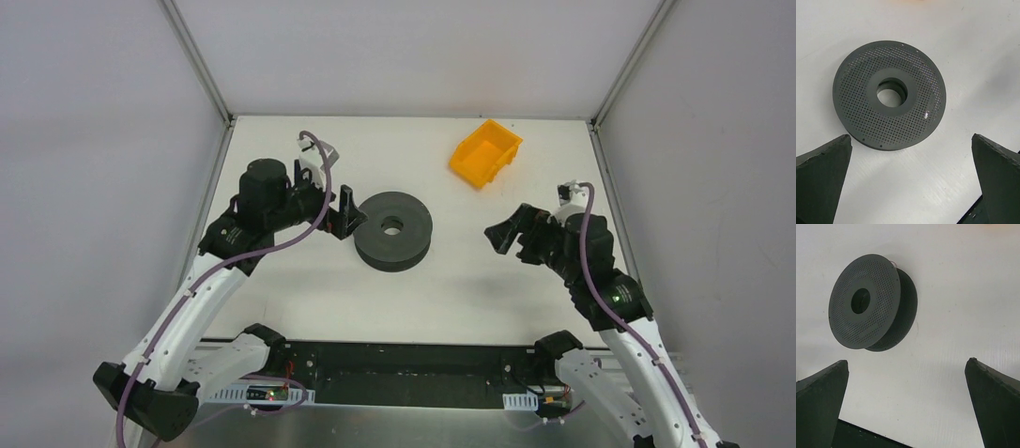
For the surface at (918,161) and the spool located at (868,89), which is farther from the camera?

surface at (918,161)

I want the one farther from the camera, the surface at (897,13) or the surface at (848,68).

surface at (897,13)

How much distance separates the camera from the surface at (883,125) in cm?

33.8

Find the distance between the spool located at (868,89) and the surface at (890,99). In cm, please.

8.2

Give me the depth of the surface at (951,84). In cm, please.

45.6

